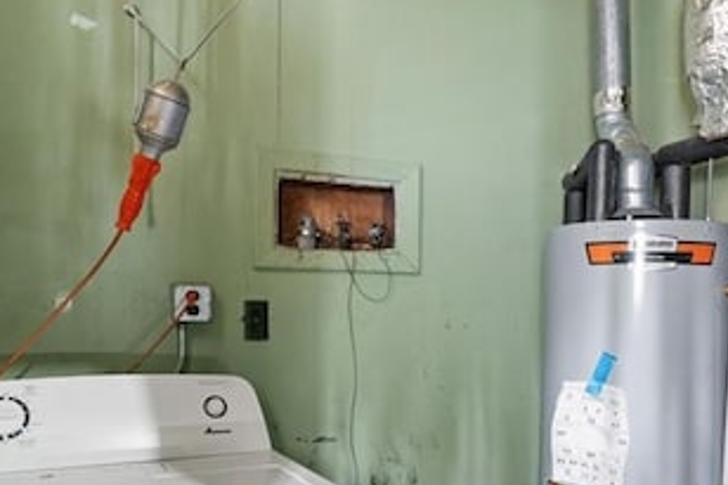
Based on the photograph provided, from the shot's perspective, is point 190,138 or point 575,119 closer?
point 190,138

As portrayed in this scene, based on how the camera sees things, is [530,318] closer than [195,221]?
No

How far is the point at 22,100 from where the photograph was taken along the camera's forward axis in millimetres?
1620

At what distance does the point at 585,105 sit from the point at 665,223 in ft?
2.61

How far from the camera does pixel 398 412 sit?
1.86 metres

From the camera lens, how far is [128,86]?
67.2 inches

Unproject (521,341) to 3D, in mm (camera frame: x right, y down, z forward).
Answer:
(514, 332, 2032)

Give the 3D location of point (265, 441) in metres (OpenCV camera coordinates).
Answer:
(-0.23, 0.47, 1.44)

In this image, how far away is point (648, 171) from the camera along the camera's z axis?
65.1 inches

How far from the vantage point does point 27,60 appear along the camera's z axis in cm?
163

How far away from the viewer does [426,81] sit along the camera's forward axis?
2.04m

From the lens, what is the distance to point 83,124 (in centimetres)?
166

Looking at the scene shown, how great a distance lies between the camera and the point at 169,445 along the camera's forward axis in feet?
4.39

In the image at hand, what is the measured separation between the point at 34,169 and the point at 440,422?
132 cm

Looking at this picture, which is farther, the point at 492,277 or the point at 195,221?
the point at 492,277

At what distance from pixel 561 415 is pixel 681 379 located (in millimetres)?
299

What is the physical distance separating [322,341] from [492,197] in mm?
736

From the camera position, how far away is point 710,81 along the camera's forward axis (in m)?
1.71

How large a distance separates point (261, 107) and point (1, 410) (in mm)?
1018

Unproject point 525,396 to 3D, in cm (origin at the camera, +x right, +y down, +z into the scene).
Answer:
(53, 51, 202)

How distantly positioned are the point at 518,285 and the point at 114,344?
1.24 metres
